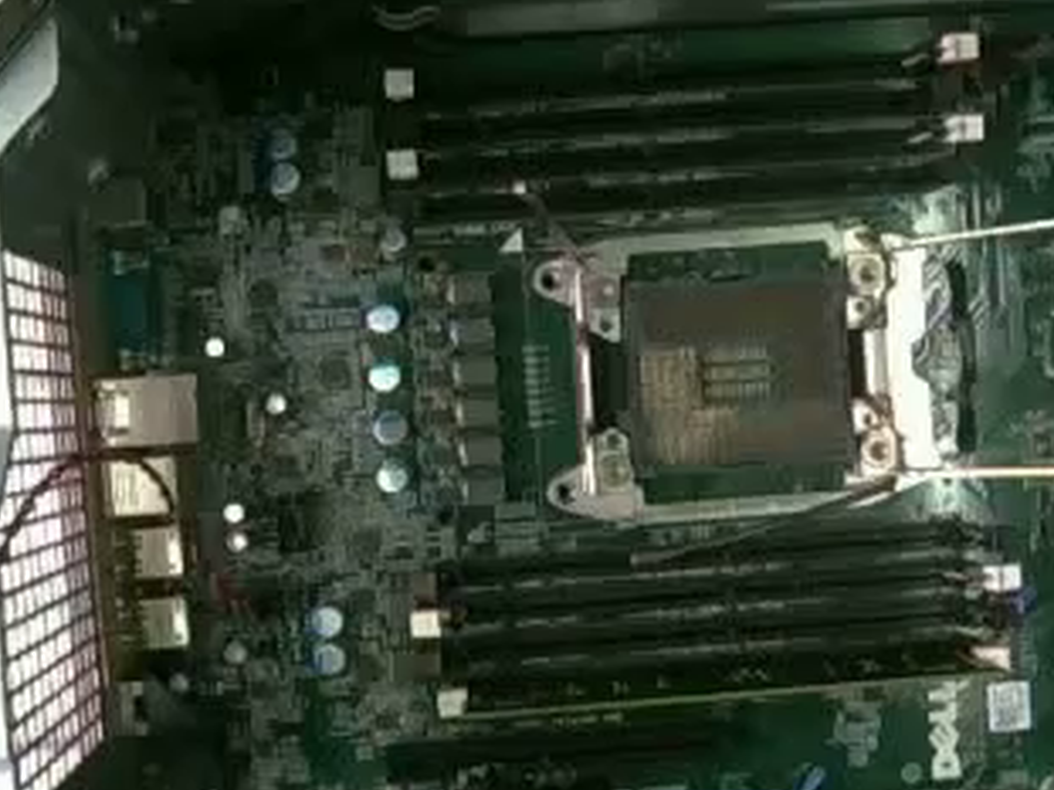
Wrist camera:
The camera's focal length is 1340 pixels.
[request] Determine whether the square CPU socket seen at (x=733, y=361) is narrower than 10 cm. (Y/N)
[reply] Y
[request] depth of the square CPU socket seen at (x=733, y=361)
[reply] ~35.3 cm
